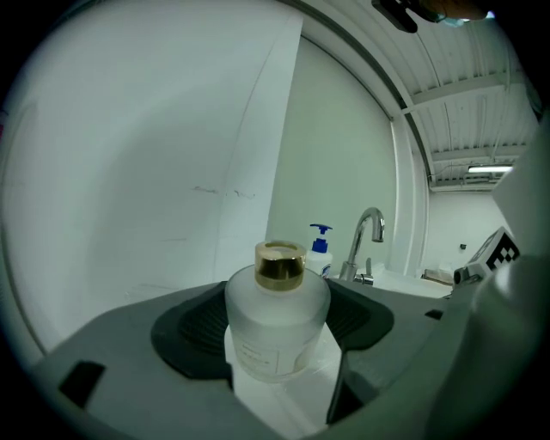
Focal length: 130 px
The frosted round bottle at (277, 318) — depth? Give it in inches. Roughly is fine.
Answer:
Approximately 3 inches
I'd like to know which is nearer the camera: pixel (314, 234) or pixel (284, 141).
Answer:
Pixel (284, 141)
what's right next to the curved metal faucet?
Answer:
a white pump bottle with a blue top is next to the faucet.
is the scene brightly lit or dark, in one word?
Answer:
bright
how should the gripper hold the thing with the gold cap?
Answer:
gently, around its round body
